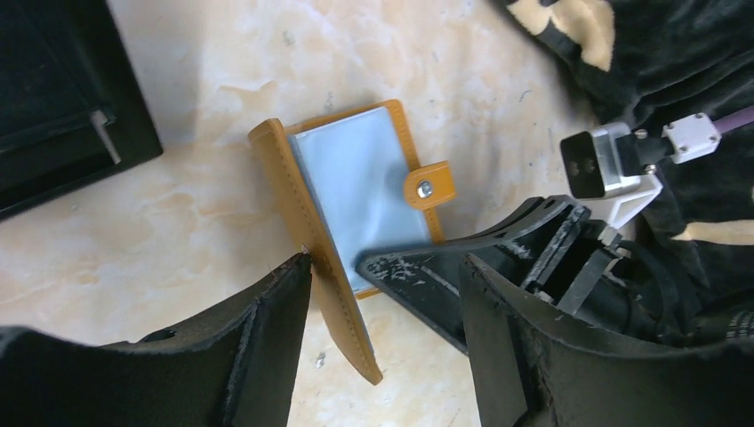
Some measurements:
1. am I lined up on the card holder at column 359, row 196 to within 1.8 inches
Yes
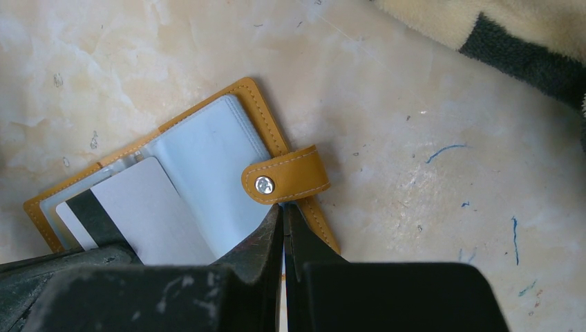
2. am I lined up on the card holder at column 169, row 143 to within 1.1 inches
No
